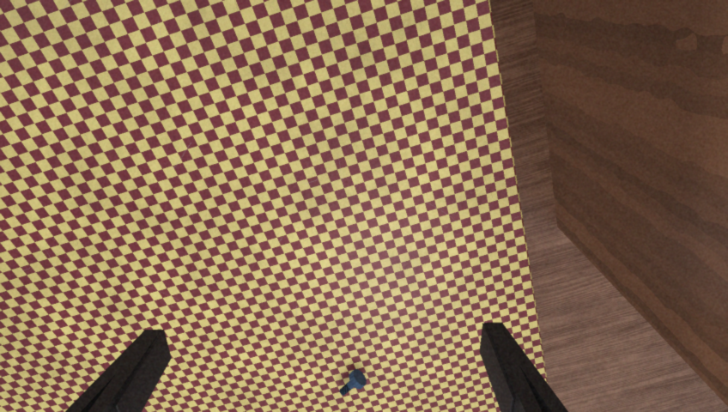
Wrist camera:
Where along the depth axis is the bolt @ (354, 381), counting from the camera?
1. 162.5 cm
2. 68.4 cm
3. 44.3 cm
4. 105.4 cm
Answer: 3.
need distance point (632, 26) to the bolt @ (354, 381)
1. 32.8 cm
2. 123.6 cm
3. 63.7 cm
Answer: 3.
Could you tell me how far apart point (512, 214) and point (227, 83) really are?
1. 103.3 cm
2. 52.0 cm
3. 26.2 cm
Answer: 3.
the depth at point (328, 252)?
1. 39.1 cm
2. 8.2 cm
3. 3.8 cm
4. 17.9 cm
Answer: 1.
What is the distance between the camera and point (632, 26)?
1. 116.9 cm
2. 63.8 cm
3. 34.8 cm
Answer: 2.
For this image, determine the depth of point (512, 214).
1. 26.7 cm
2. 38.5 cm
3. 18.5 cm
4. 12.8 cm
Answer: 2.
how far behind point (340, 230), depth-wise, is point (708, 361)?
1. 15.7 cm
2. 31.4 cm
Answer: 2.
